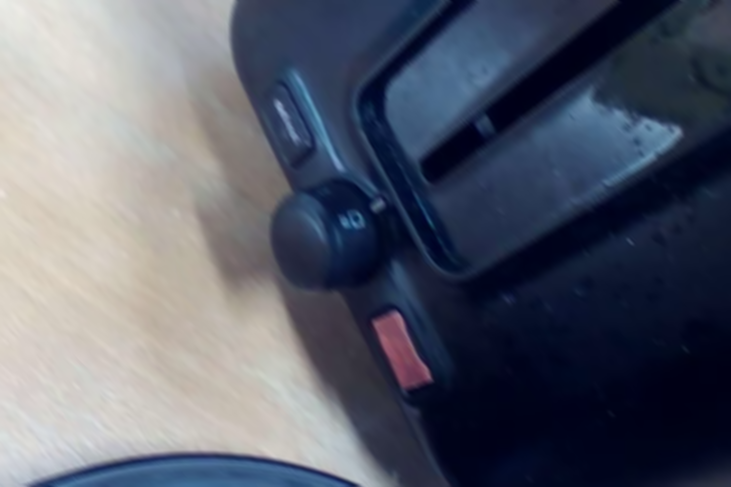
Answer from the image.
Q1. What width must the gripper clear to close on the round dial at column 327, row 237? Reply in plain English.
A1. I'd say 4.6 centimetres.

